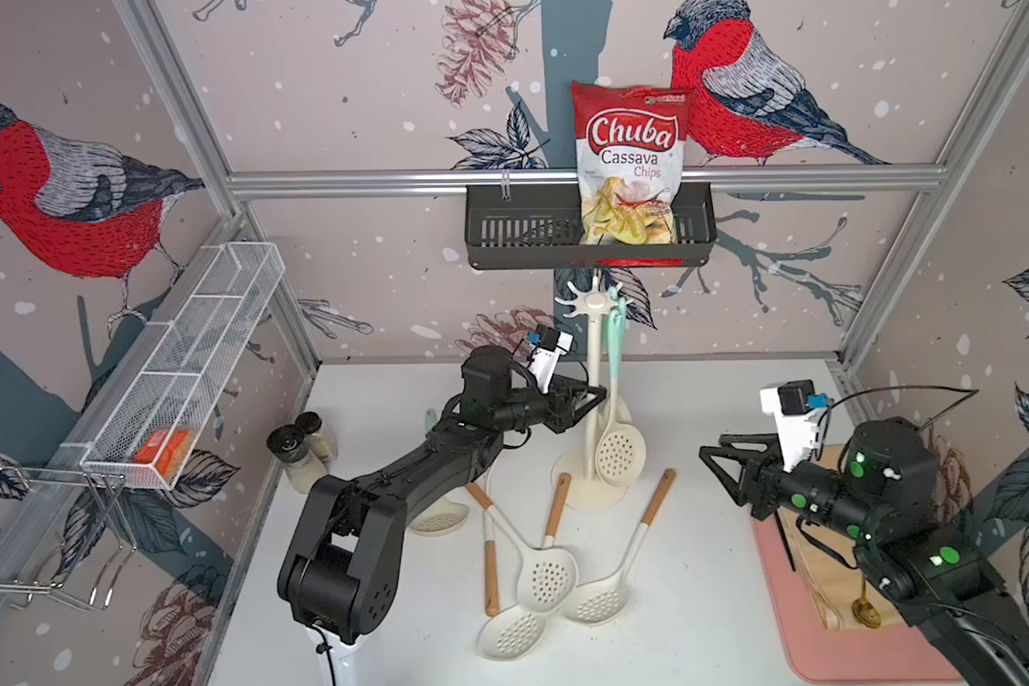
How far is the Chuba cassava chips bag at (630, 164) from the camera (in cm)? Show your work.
Edge pixels: (630, 85), (630, 244)
True size ≈ 22.8 cm
Apparent size = 244 - 85 = 159 px
Focal length ≈ 560 px
Depth = focal length · true size / apparent size = 560 · 22.8 / 159 = 80.3 cm
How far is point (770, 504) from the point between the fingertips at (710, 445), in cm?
10.5
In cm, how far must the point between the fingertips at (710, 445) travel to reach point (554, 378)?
23.6
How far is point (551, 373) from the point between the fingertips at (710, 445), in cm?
24.2
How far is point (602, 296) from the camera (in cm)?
74.6
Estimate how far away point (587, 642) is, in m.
0.852
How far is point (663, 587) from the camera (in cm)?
90.9
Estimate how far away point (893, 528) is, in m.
0.519
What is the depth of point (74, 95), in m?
0.675
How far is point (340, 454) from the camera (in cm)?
108.1
